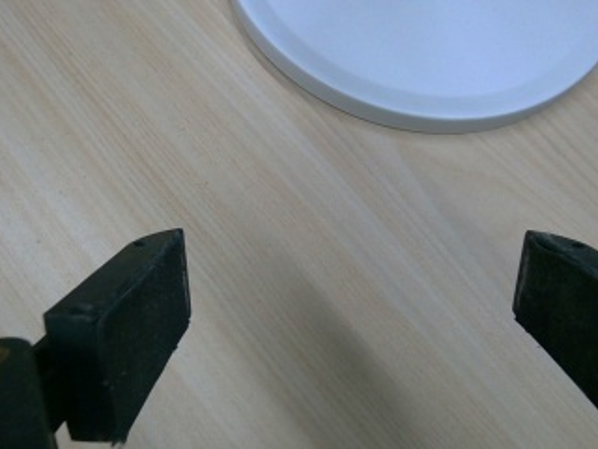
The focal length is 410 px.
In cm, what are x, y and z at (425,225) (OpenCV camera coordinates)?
(5.5, 0.0, 17.4)

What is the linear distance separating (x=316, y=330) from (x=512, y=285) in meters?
0.086

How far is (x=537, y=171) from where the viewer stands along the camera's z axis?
183mm

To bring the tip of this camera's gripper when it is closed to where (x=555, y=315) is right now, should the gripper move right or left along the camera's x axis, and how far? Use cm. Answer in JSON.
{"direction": "right", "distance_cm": 4.0}

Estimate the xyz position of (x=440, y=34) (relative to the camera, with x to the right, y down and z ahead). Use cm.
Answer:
(6.6, -8.9, 18.7)

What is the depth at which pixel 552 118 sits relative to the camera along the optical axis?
0.623ft

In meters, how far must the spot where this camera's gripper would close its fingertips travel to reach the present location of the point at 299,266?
0.058

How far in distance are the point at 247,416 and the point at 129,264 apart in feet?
0.320

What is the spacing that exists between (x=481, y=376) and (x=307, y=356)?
70mm

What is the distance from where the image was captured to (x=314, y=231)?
17.1 cm

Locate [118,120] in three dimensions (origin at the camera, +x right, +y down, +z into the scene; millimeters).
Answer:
(-78, -45, 180)

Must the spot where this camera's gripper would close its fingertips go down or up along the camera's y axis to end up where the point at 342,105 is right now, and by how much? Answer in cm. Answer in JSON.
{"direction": "up", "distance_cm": 6.0}

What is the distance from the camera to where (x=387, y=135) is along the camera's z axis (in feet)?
0.603

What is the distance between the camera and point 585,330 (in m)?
0.074

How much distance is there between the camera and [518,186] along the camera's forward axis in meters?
0.181

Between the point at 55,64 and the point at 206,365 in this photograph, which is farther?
the point at 55,64

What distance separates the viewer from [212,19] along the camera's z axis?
195 millimetres

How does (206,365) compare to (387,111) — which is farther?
(387,111)

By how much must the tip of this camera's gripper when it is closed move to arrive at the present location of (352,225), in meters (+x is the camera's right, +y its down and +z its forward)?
(0.009, -0.006, 0.060)

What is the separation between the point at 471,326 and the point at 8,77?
0.226 metres

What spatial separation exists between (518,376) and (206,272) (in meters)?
0.133

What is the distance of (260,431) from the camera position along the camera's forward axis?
0.151 metres

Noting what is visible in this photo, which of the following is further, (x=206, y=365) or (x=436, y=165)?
(x=436, y=165)

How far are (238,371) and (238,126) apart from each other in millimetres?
103

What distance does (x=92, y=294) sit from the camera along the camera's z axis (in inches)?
2.74
